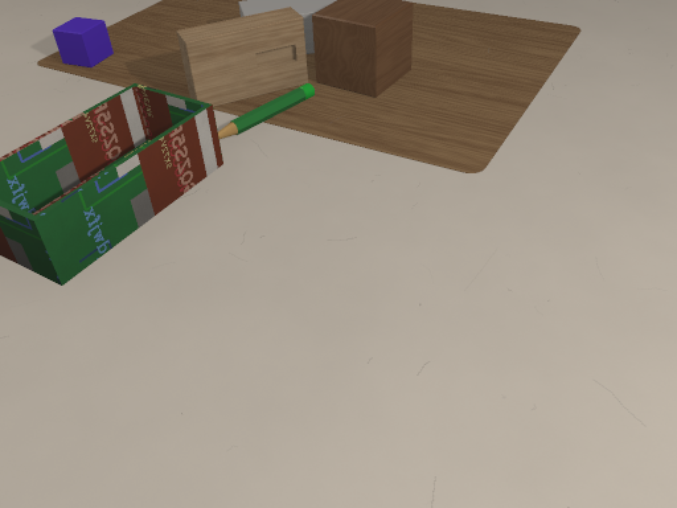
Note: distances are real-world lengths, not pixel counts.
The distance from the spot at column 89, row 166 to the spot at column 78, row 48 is 18.5 cm.
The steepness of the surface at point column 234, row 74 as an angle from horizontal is 90°.
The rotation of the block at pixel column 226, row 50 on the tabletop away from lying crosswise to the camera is 25°.
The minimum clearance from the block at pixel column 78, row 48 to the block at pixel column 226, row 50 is 11.3 cm.
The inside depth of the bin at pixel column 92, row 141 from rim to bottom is 3.9 cm.
